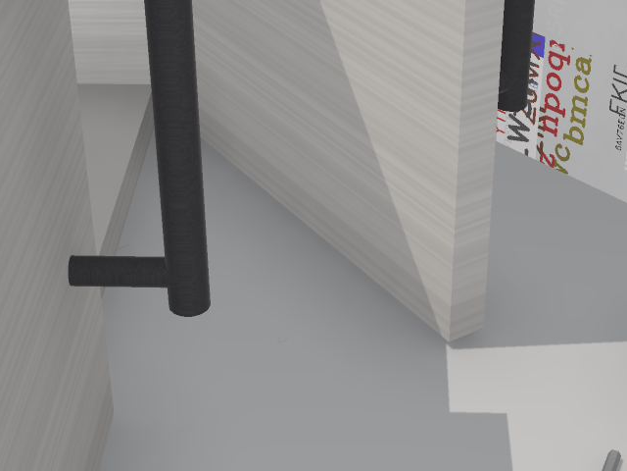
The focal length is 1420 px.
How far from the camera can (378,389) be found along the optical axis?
441 millimetres

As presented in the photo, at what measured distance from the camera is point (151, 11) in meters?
0.321

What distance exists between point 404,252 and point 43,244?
15.9 centimetres

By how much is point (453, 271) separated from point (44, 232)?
15.1cm

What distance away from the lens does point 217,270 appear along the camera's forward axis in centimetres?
49.8

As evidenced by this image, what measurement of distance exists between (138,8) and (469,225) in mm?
198

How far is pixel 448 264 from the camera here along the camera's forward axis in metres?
0.442

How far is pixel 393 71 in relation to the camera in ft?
1.431

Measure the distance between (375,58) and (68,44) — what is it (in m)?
0.118

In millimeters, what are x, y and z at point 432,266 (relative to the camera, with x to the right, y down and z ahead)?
(38, 10, 451)

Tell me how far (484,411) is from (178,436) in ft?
0.304

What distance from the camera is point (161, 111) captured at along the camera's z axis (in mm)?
335

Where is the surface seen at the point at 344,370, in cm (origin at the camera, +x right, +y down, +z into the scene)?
(1.0, 4.3, 44.9)

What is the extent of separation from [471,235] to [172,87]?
0.140 metres

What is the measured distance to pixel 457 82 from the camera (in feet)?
1.341

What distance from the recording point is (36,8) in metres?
0.325

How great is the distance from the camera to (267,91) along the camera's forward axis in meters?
0.512

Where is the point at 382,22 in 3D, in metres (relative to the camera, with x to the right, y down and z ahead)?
(0.021, -0.065, 0.433)
